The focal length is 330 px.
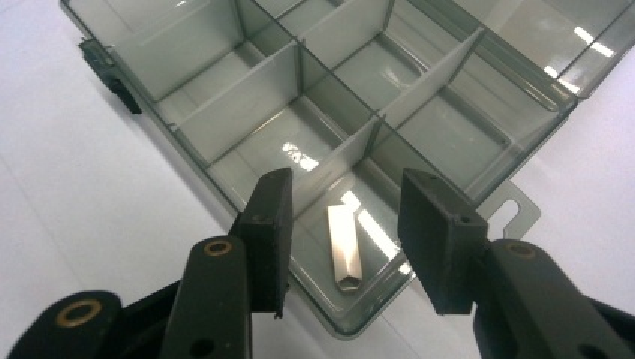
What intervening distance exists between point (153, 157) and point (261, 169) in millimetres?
56

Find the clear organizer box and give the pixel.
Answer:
(225, 135)

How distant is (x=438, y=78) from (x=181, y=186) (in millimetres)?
132

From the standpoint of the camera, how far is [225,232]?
0.152 m

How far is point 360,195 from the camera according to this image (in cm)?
15.7

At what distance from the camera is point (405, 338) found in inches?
5.43

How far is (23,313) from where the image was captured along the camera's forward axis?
141mm

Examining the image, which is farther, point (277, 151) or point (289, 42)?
point (277, 151)

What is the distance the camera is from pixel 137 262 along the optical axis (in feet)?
0.486

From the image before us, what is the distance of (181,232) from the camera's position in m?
0.152

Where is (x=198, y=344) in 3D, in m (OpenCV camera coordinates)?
(-0.017, 0.024, 0.047)

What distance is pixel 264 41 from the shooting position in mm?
166

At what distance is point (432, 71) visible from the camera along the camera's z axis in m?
0.132

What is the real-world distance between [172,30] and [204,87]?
0.034 meters

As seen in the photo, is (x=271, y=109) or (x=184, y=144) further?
(x=271, y=109)

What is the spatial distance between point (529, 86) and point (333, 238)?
11.0 cm

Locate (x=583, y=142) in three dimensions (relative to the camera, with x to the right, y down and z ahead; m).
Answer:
(0.138, -0.019, 0.167)

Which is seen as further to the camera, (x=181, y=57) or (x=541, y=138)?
(x=181, y=57)
